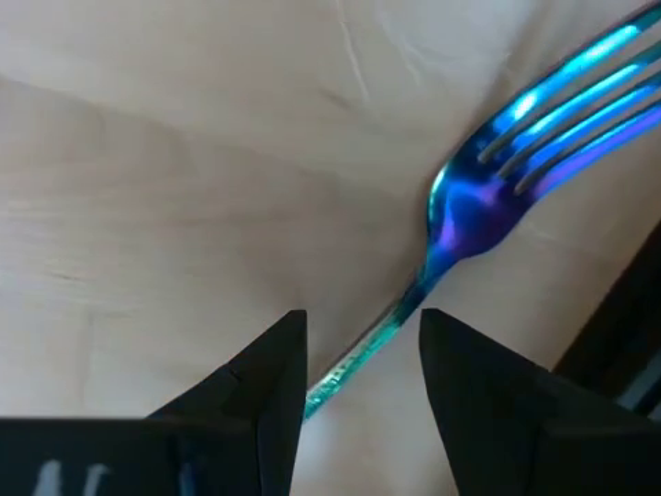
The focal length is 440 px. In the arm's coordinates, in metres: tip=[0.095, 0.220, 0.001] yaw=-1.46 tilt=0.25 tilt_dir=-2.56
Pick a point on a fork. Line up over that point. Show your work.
Fork: at (539, 142)
Going straight down, the gripper lands at: (357, 311)
Offset right in the image ≈ 0.037 m
Offset up in the image ≈ 0.043 m
Image right, in the arm's axes = (cos(yaw), sin(yaw)) = (cos(-1.46), sin(-1.46)) = (0.111, -0.994)
Image up, in the arm's axes = (-sin(yaw), cos(yaw)) = (0.994, 0.111)
Move = offset right × image right + offset up × image up = 0.037 × (0.111, -0.994) + 0.043 × (0.994, 0.111) = (0.047, -0.032) m
Target = tip + move = (0.095, 0.220) + (0.047, -0.032) = (0.142, 0.188) m
Length of the move = √(0.047² + (-0.032)²) = 0.057 m
Lined up before the move (within 0.02 m)? 0.057 ≥ 0.02, so no
